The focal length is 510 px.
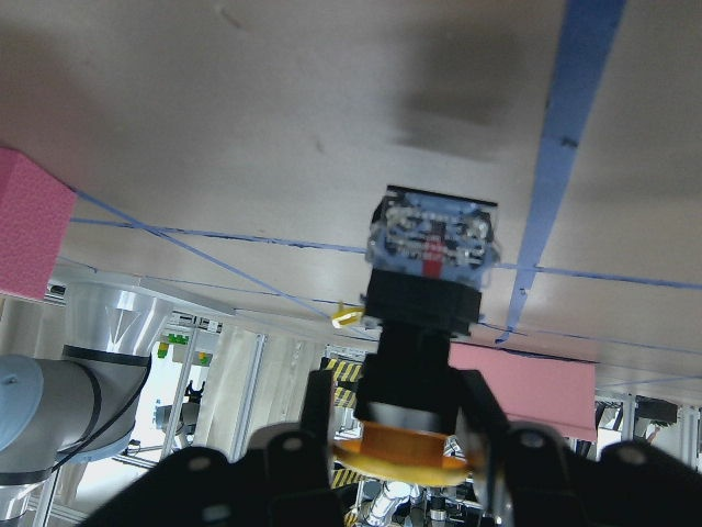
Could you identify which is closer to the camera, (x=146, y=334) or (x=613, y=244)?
(x=613, y=244)

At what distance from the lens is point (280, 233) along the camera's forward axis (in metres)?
0.29

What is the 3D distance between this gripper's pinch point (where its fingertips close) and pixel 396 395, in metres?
0.03

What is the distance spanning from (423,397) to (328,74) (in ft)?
0.28

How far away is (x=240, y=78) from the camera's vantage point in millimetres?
136

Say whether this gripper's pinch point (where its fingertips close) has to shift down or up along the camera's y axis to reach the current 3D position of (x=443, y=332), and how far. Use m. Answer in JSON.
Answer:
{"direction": "up", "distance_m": 0.020}

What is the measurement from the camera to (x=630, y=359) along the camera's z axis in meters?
0.58

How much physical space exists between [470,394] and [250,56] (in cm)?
10.0

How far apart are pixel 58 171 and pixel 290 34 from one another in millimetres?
186

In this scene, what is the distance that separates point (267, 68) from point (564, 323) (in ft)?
1.19

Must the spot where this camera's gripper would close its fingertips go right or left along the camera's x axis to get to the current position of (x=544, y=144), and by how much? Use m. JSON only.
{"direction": "right", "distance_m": 0.040}

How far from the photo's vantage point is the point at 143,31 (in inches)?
4.84

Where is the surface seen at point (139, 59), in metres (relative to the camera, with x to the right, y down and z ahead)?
(-0.058, -0.054, 0.136)

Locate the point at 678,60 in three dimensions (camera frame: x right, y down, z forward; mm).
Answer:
(63, -40, 100)

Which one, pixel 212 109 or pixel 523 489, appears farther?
pixel 212 109

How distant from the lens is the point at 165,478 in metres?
0.10

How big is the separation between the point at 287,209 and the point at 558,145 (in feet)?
0.45

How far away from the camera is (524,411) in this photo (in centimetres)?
68.9

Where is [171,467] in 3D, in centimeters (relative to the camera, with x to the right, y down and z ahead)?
(-3.6, 4.0, 9.9)

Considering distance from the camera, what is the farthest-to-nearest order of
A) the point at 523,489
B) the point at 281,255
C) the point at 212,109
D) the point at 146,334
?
the point at 146,334, the point at 281,255, the point at 212,109, the point at 523,489

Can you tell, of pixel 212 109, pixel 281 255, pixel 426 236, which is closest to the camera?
pixel 426 236

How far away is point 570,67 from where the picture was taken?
10.8 centimetres

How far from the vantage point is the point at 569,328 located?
0.44 meters

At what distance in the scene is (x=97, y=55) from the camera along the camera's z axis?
138 millimetres

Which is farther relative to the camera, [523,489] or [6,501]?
[6,501]

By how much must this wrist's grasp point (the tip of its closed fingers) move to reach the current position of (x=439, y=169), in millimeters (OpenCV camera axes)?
(15, -69, 11)

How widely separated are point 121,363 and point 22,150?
55.3 cm
